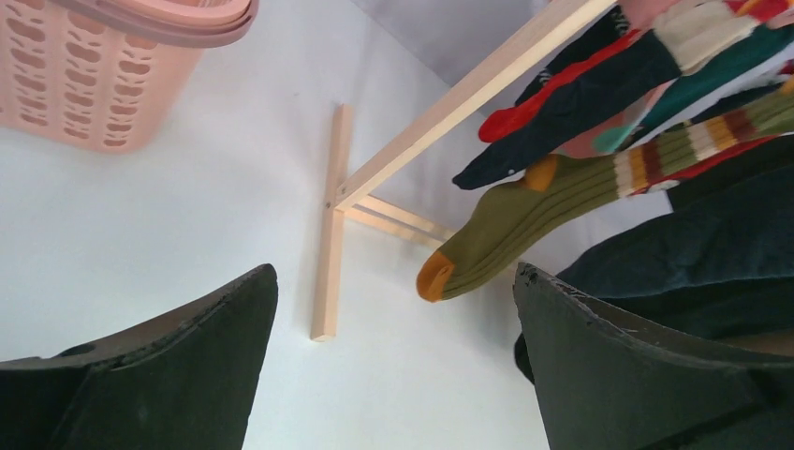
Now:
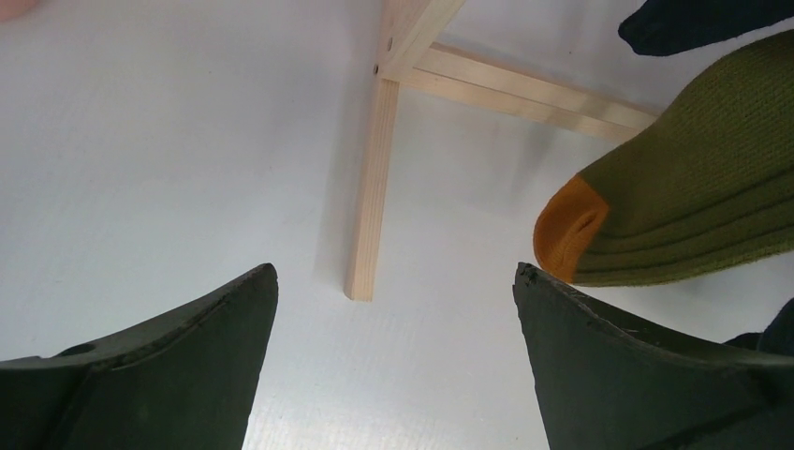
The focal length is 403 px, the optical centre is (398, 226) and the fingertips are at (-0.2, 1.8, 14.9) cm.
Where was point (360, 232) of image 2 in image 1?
[324, 293]
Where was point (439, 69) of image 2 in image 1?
[366, 205]
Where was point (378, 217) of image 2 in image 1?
[337, 283]
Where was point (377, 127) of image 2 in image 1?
[333, 234]
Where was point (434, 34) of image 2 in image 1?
[375, 185]
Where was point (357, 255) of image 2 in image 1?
[326, 305]
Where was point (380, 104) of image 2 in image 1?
[335, 222]
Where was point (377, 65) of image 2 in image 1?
[329, 202]
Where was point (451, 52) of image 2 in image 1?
[373, 197]
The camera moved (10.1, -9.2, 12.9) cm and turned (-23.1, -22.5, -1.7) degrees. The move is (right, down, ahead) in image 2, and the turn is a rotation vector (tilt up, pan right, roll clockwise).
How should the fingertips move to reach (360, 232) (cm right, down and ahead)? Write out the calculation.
In image 1: (324, 293)
Lens distortion: small
Without the rotation = (324, 293) rotated by (23.1, 22.5, 1.7) degrees = (487, 126)
Parallax in x = 487 - 360 = 127 px
Pixels from centre = 487 - 398 = 89 px
Depth = (focal length * move right - pixels from centre * move ahead) / parallax = (403 * 10.1 - 89 * 12.9) / 127 = (4070.3 - 1148.1) / 127 = 2922.2 / 127 = 23.0 cm
Right of the camera = (x - centre x) * depth / focal length = (360 - 398) * 23.0 / 403 = -2.2 cm
Down from the camera = (y - centre y) * depth / focal length = (232 - 226) * 23.0 / 403 = 0.3 cm
Offset = (right, down, depth) - fingertips = (-2.2, 0.3, 23.0) - (-0.2, 1.8, 14.9) = (-2.0, -1.5, 8.1) cm
Between the fingers? no
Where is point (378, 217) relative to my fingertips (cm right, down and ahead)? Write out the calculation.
In image 1: (337, 283)
Lens distortion: small
Without the rotation = (337, 283) rotated by (23.1, 22.5, 1.7) degrees = (501, 115)
Parallax in x = 501 - 378 = 123 px
Pixels from centre = 501 - 398 = 103 px
Depth = (focal length * move right - pixels from centre * move ahead) / parallax = (403 * 10.1 - 103 * 12.9) / 123 = (4070.3 - 1328.7) / 123 = 2741.6 / 123 = 22.3 cm
Right of the camera = (x - centre x) * depth / focal length = (378 - 398) * 22.3 / 403 = -1.1 cm
Down from the camera = (y - centre y) * depth / focal length = (217 - 226) * 22.3 / 403 = -0.5 cm
Offset = (right, down, depth) - fingertips = (-1.1, -0.5, 22.3) - (-0.2, 1.8, 14.9) = (-0.9, -2.3, 7.4) cm
Between the fingers? no
